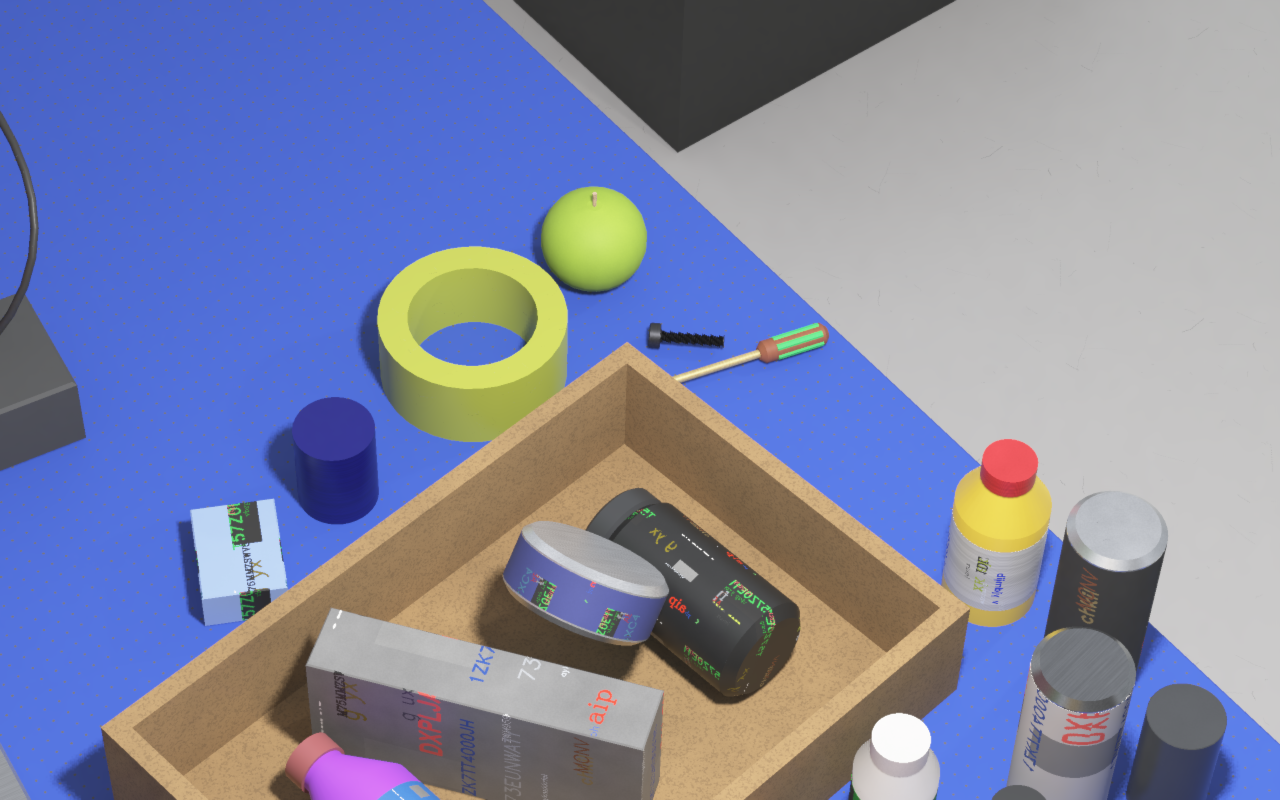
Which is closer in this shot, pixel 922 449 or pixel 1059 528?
pixel 922 449

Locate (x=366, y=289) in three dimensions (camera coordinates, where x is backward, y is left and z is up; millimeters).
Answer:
(-1973, 165, 67)

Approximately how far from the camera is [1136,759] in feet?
5.640

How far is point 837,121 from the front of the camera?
10.519ft

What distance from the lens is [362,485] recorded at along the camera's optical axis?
6.037ft

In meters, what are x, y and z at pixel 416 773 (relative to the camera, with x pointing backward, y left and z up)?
(-1.736, 0.119, -0.199)

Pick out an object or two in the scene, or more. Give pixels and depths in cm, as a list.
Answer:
- screwdriver (769,350): 193.2 cm
- can (1073,715): 163.1 cm

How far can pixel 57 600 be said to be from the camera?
5.966 ft

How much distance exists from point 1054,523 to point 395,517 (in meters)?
1.230

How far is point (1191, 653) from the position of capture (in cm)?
280.2

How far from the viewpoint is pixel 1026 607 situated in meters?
1.822

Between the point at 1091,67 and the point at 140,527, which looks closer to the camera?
the point at 140,527

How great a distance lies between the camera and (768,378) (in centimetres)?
193.5

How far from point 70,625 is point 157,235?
29.6cm

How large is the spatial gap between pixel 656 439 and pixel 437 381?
0.130 m

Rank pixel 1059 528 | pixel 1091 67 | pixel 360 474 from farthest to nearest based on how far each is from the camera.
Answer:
pixel 1091 67
pixel 1059 528
pixel 360 474

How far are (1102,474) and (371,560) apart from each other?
129.7cm

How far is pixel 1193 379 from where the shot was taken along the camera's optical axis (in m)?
3.001
